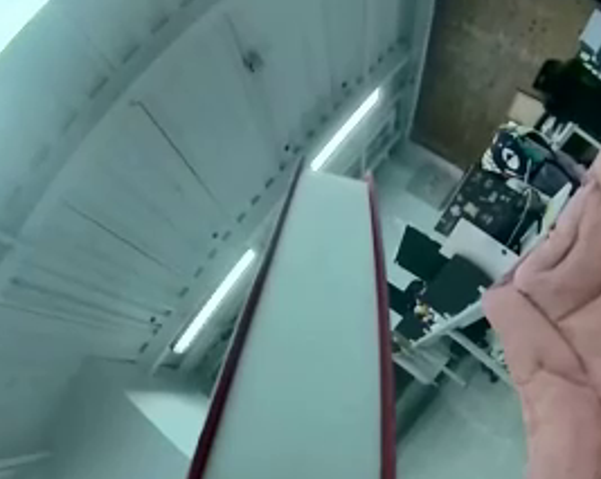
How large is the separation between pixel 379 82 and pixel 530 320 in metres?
3.677

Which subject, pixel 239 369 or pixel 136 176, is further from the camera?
pixel 136 176

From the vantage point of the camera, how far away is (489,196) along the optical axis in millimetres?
1488

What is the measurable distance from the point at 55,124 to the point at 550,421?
2.262 meters

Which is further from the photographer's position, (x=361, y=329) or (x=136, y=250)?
(x=136, y=250)

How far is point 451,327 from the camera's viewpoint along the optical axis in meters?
2.178

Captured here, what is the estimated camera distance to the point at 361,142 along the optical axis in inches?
180.34

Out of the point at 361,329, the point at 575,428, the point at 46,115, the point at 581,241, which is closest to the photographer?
the point at 361,329

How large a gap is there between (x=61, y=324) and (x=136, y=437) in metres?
1.021

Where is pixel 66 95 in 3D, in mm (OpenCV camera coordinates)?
(-1115, -787, 1519)

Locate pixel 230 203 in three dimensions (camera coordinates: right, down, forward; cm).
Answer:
(-64.9, -35.3, 326.5)

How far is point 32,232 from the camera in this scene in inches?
57.55

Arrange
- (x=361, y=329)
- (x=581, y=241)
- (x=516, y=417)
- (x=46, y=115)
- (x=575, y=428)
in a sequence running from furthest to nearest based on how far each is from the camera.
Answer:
(x=516, y=417) > (x=46, y=115) > (x=581, y=241) > (x=575, y=428) > (x=361, y=329)

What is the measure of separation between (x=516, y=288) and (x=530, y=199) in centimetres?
68.4

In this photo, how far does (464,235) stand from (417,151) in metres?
4.316

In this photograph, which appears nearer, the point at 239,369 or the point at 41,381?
the point at 239,369

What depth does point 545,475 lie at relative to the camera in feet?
1.644

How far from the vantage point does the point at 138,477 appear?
1919 mm

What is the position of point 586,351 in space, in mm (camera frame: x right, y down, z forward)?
(779, 242, 744)

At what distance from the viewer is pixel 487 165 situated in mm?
2316

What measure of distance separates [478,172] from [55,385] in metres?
3.167

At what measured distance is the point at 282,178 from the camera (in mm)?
3667

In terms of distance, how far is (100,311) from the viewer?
2362 millimetres
